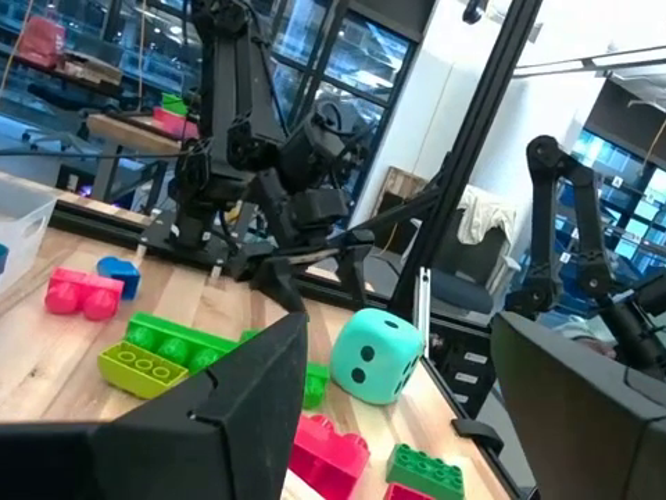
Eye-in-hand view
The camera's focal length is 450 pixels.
Judging from the image, how far is pixel column 446, row 52 from pixel column 200, row 272 in centimeters? Just the number.
440.0
How much more distant than pixel column 380, row 429 is pixel column 200, row 272 in centimeters? Just the number.
22.2
Please report the distance between the lens and pixel column 446, row 52. Report lengths in centimeters. Just the number.
436.9
nearer the camera? pixel column 446, row 414 or pixel column 440, row 450
pixel column 440, row 450
Tell me how far into the scene pixel column 330, row 217 sits, measured from the camera. Report lengths in centimeters. Just the number.
51.3
At what distance from the camera does pixel column 372, row 184 appear in centimeters? Just the number.
474.4
